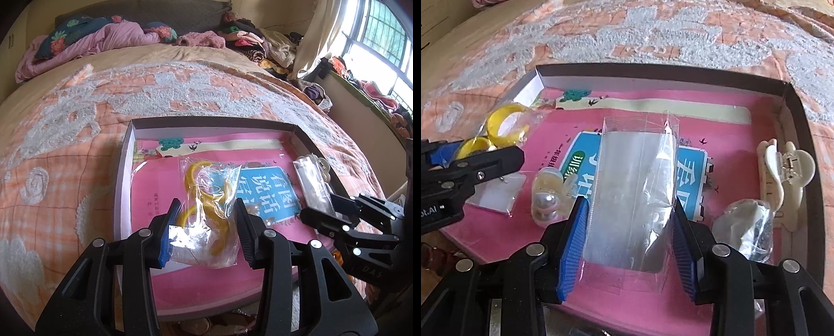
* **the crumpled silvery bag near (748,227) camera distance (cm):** 12.0
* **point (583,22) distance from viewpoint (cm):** 45.1
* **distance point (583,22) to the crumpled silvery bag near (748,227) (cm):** 50.5
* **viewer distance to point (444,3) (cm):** 140.0
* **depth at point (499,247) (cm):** 17.0
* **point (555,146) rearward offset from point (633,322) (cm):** 9.8
